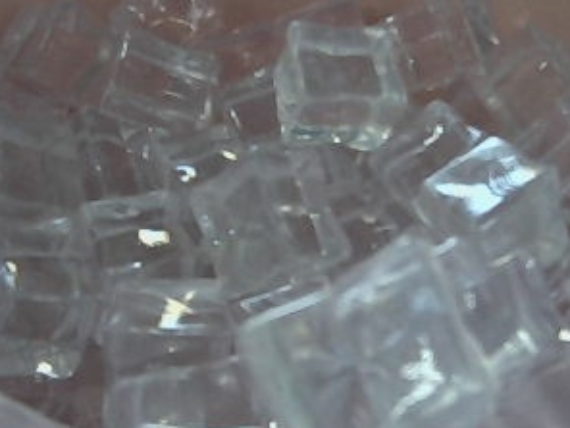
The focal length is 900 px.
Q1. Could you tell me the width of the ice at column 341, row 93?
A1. About 31 mm

